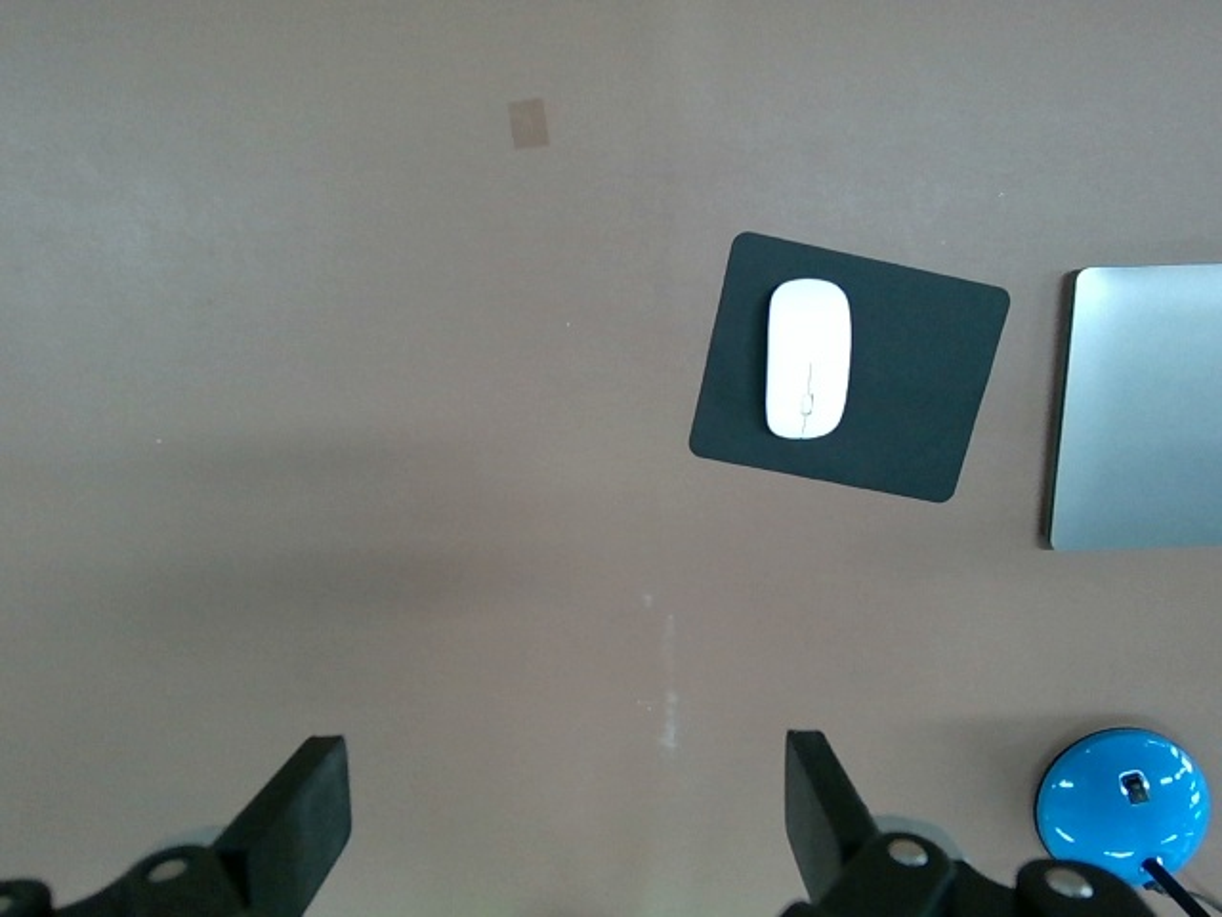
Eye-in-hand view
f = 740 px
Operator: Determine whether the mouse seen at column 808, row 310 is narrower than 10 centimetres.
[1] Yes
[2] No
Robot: 1
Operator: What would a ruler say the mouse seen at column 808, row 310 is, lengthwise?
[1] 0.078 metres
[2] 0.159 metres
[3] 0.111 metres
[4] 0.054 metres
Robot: 3
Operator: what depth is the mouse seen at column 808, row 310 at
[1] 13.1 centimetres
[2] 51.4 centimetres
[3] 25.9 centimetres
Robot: 2
